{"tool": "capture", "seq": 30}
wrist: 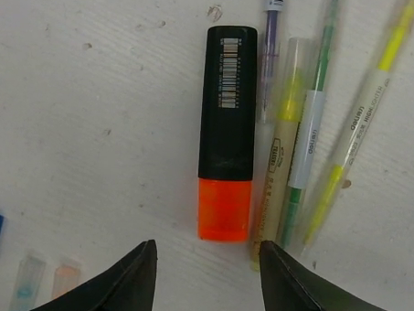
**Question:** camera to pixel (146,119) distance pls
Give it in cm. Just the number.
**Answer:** 19.2

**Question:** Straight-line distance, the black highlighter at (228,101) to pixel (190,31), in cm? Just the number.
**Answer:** 4.3

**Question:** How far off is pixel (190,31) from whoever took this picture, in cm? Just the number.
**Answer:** 18.5

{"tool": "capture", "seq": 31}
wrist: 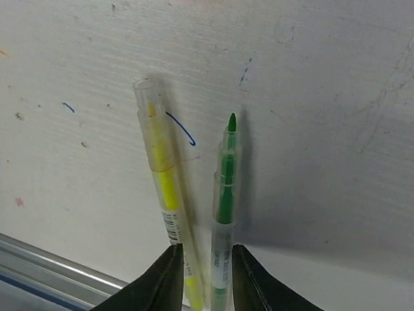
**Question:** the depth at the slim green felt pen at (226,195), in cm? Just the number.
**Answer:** 13.2

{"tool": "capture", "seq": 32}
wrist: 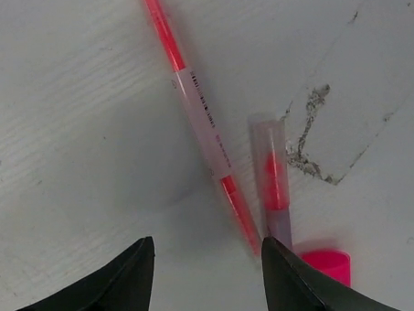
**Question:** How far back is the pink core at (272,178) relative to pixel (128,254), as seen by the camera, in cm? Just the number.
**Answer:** 3.4

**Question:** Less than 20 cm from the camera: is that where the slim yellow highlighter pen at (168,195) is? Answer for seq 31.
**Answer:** Yes.

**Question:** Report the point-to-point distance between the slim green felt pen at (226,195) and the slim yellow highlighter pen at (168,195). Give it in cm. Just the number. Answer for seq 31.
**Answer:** 2.4

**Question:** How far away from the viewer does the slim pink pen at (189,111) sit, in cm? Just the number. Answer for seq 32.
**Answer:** 15.5

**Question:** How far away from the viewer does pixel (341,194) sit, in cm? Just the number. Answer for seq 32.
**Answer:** 17.3

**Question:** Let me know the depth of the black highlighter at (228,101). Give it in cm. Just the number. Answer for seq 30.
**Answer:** 17.2

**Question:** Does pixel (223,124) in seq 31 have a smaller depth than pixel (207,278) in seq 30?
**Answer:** Yes.

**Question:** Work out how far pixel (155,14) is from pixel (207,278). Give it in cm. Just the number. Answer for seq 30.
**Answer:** 14.3

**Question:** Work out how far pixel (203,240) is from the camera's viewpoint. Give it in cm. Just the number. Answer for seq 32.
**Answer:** 17.2

